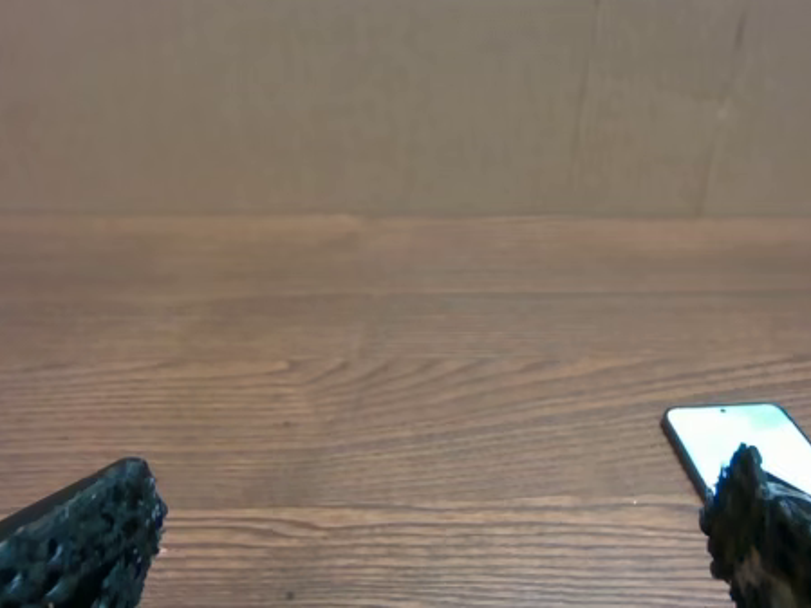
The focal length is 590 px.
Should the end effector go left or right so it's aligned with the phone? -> Right.
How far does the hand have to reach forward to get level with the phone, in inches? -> Roughly 7.7 inches.
